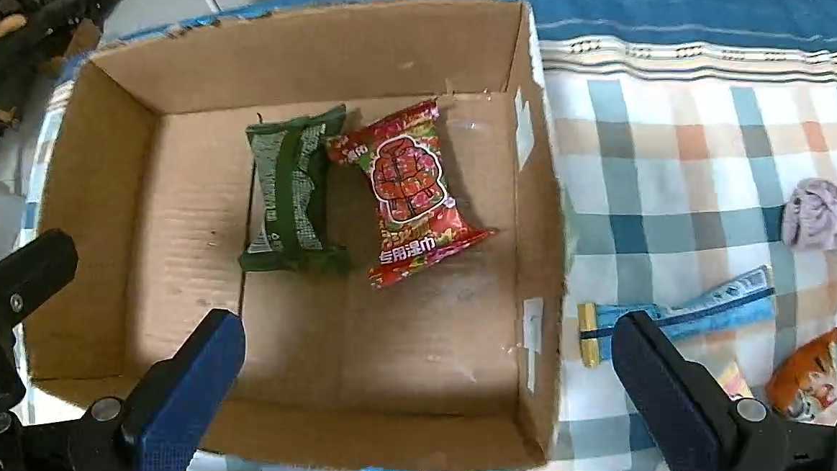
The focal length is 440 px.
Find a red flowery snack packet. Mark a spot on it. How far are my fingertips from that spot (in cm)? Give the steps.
Where the fingertips would meet: at (430, 308), depth ≈ 12.9 cm
Red flowery snack packet: at (423, 225), depth ≈ 27.8 cm
Ahead = object depth - fingertip depth = 27.8 - 12.9 = 14.9 cm
Right of the fingertips ≈ -0.3 cm
Down from the fingertips ≈ -1.2 cm
Total distance = √(ahead² + right² + down²) = √(14.9² + (-0.3)² + (-1.2)²) = 15.0 cm
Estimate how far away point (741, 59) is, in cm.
32.7
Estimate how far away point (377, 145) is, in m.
0.298
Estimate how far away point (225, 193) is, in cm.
33.1
